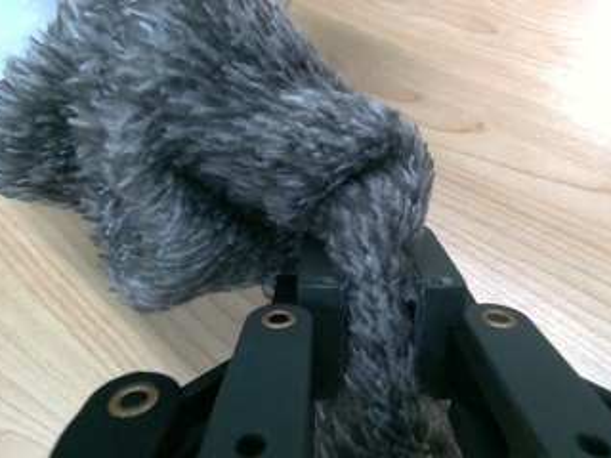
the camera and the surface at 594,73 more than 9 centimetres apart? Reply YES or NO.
YES
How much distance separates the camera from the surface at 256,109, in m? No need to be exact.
About 0.08 metres.
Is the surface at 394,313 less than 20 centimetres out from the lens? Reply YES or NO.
YES
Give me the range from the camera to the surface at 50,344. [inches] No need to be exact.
7 inches, roughly.
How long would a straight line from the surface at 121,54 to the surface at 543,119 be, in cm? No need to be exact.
Looks like 18 centimetres.
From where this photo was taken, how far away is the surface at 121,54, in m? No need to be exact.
Approximately 0.08 metres.
